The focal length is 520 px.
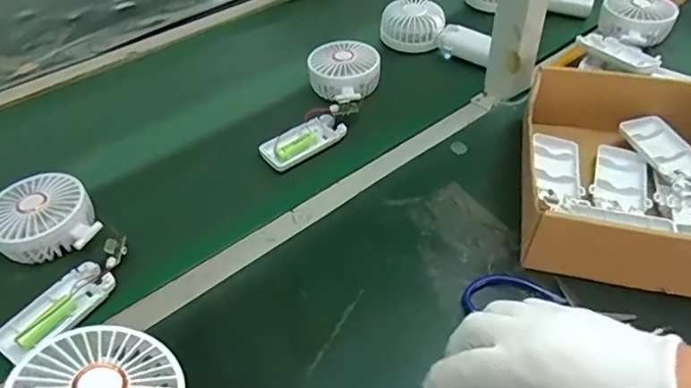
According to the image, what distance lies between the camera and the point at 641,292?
42.1cm

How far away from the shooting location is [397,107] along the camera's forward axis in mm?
630

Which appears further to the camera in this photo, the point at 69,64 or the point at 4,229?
the point at 69,64

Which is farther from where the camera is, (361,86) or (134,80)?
(134,80)

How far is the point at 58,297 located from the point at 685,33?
854 millimetres

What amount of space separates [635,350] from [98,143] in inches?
24.64

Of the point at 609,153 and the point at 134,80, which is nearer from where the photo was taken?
the point at 609,153

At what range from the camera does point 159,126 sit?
70.4 cm

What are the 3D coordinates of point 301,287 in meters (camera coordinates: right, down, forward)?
(-0.037, 0.079, 0.438)

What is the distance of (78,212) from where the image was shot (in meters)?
0.481

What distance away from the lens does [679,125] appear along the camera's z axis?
1.666 ft

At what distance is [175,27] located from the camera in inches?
29.99

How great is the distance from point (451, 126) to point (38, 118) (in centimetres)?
50.5

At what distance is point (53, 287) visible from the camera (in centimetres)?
44.8

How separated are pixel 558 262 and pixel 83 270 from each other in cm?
40.9

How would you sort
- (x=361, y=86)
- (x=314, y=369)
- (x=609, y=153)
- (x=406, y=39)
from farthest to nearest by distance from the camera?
(x=406, y=39), (x=361, y=86), (x=609, y=153), (x=314, y=369)

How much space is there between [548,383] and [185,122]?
0.587 meters

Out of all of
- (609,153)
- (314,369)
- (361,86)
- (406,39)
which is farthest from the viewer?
(406,39)

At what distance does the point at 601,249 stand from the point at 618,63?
0.291m

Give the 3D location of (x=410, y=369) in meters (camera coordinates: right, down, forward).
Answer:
(0.048, 0.130, 0.384)

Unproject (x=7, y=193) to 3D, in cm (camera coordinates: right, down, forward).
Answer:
(-31.6, 0.0, 48.6)

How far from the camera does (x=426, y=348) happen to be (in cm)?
39.2

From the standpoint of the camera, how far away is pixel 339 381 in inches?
15.08
